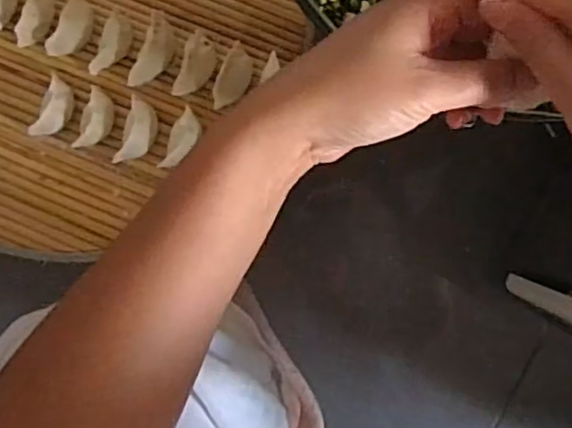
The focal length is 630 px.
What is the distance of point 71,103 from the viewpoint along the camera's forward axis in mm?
549

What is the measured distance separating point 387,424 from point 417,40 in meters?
0.50

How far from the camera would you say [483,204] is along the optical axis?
663mm

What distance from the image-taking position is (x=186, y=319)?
27.0 centimetres

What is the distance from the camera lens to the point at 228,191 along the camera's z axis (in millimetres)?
258

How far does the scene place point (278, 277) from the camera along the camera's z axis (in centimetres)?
67.3

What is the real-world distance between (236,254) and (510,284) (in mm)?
347

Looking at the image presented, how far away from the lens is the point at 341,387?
0.67 m

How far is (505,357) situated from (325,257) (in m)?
0.20

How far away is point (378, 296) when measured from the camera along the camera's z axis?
26.74 inches

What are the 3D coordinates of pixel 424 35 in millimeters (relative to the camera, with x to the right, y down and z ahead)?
(57, -74, 250)

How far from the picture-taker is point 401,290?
67.7cm

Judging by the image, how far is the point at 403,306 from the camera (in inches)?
26.67

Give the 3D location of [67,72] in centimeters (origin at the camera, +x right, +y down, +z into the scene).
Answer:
(-19.9, -13.1, 56.1)

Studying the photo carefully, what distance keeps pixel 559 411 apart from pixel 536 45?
508 millimetres

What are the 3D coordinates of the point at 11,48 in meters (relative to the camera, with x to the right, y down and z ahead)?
(-0.243, -0.148, 0.544)

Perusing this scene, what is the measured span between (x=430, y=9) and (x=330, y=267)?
1.492 feet

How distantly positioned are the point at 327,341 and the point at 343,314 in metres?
0.03
